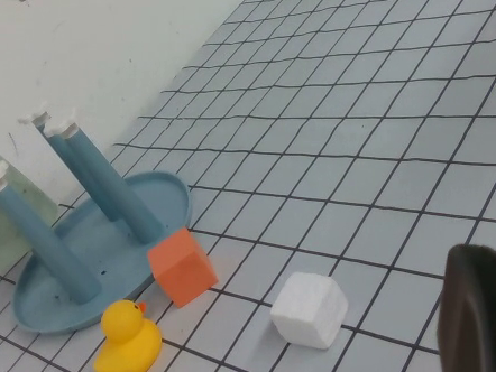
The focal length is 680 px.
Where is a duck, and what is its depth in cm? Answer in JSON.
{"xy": [130, 350], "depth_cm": 47.2}
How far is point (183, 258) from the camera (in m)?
0.496
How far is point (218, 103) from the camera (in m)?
0.777
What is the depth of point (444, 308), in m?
0.113
